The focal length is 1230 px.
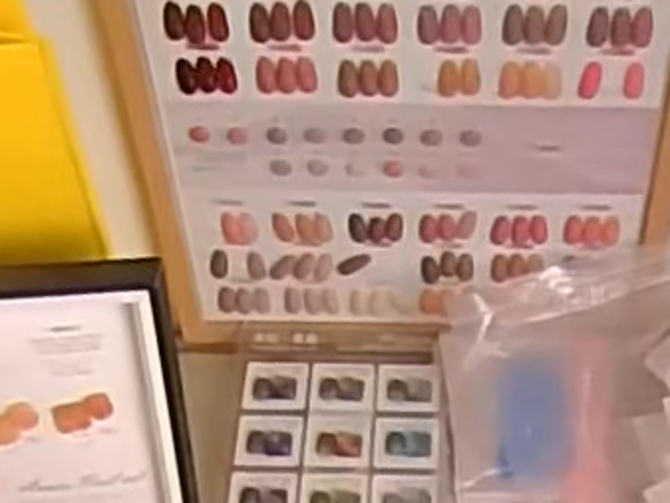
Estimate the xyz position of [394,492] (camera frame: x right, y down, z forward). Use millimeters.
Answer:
(37, 147, 755)

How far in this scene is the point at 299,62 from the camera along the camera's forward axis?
0.681 m

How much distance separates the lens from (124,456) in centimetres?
67.6

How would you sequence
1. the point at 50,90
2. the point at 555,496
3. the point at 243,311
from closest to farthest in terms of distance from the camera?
the point at 50,90
the point at 555,496
the point at 243,311

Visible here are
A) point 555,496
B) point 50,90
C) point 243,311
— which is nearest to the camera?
point 50,90

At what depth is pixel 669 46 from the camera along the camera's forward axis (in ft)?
2.143

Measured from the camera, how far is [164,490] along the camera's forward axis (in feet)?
2.222

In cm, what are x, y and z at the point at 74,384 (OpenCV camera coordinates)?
(-13.5, 6.9, 65.3)

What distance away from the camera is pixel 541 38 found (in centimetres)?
65.4

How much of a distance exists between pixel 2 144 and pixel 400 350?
1.016ft

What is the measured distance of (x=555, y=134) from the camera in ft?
2.307

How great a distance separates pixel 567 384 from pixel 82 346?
29.4 centimetres

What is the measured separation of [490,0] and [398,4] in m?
0.048

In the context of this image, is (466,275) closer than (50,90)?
No

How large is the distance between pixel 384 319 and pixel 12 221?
10.52 inches

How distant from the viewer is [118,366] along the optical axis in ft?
2.141

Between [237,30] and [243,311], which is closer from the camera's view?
[237,30]

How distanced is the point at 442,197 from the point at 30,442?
10.90 inches

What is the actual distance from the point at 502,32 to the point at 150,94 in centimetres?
20.3

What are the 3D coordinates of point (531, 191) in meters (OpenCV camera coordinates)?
(0.119, -0.036, 0.742)

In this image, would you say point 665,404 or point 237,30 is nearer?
point 237,30

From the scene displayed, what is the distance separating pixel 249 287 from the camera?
818mm

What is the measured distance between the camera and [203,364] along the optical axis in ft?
2.714
